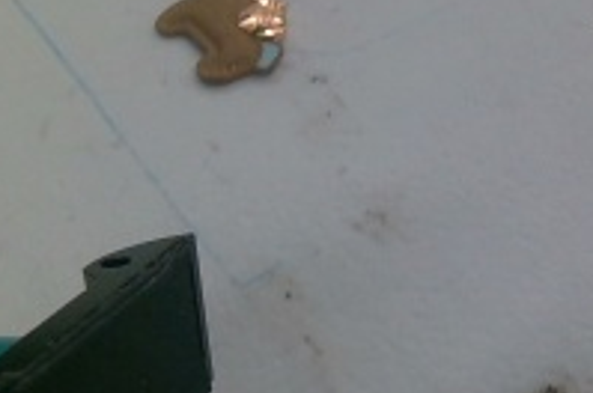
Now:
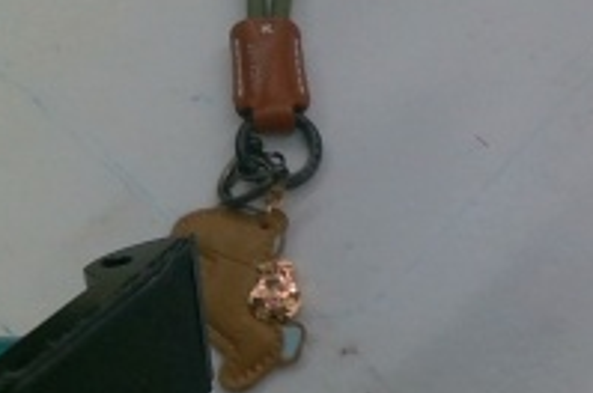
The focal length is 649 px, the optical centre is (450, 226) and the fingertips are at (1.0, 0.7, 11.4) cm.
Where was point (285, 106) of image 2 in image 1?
out of view
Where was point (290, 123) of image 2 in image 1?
out of view
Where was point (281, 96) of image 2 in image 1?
out of view
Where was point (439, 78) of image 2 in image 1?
out of view
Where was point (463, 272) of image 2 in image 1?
[435, 48]
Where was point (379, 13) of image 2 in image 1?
out of view
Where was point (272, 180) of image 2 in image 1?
out of view
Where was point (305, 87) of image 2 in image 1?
out of view
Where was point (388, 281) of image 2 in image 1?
[367, 40]
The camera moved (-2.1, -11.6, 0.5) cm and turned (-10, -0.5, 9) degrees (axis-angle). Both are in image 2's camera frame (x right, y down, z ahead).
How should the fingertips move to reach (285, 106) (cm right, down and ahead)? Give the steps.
Match in image 1: out of view, so can't triangulate
Depth by eye ~ 21.0 cm
Right of the camera = (x - centre x) * depth / focal length = (285 - 450) * 21.0 / 649 = -5.3 cm
Down from the camera = (y - centre y) * depth / focal length = (106 - 226) * 21.0 / 649 = -3.9 cm
Offset = (right, down, depth) - fingertips = (-5.3, -3.9, 21.0) - (1.0, 0.7, 11.4) = (-6.3, -4.6, 9.6) cm
Between the fingers? no
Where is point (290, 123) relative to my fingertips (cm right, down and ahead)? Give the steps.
Match in image 1: out of view, so can't triangulate
Depth by eye ~ 21.2 cm
Right of the camera = (x - centre x) * depth / focal length = (290 - 450) * 21.2 / 649 = -5.2 cm
Down from the camera = (y - centre y) * depth / focal length = (123 - 226) * 21.2 / 649 = -3.4 cm
Offset = (right, down, depth) - fingertips = (-5.2, -3.4, 21.2) - (1.0, 0.7, 11.4) = (-6.2, -4.1, 9.8) cm
Between the fingers? no
